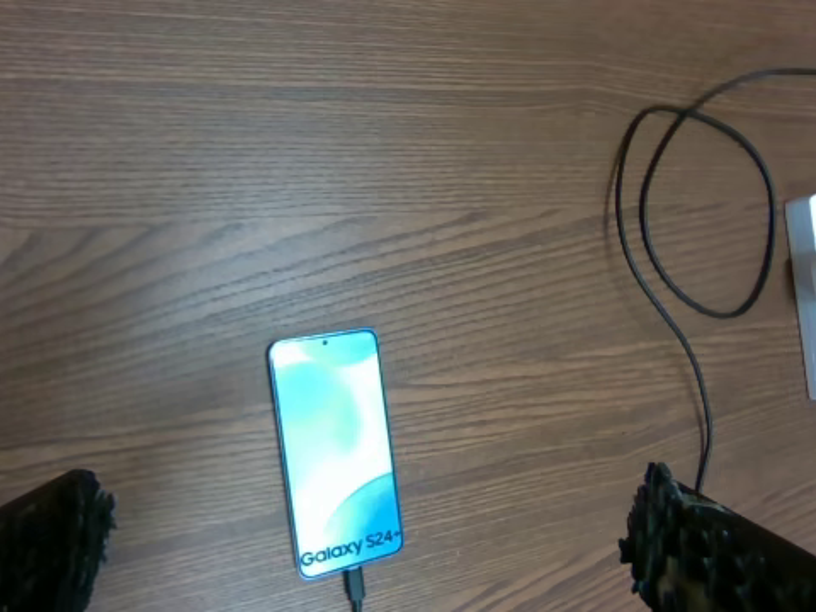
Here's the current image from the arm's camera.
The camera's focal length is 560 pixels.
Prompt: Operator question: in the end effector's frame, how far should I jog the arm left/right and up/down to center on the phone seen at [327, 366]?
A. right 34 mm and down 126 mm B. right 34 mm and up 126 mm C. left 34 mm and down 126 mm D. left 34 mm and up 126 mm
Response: C

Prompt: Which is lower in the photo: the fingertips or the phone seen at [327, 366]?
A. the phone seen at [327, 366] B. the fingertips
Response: B

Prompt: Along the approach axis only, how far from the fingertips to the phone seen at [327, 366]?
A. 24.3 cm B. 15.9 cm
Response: A

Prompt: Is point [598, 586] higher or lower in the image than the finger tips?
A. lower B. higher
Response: A

